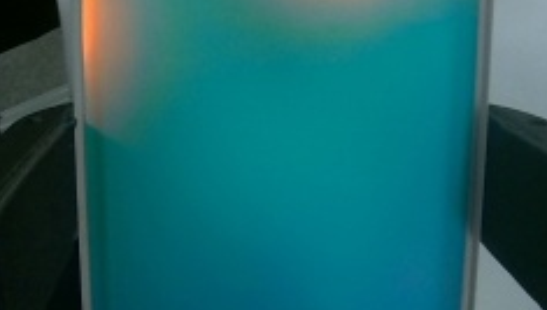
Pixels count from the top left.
point [231, 138] distance from lens (cm) ... 8
point [105, 145] depth value (cm) ... 8
point [322, 52] range from camera (cm) ... 8
range point [52, 262] to point [247, 201] (cm) ... 3
point [247, 201] camera depth (cm) ... 8
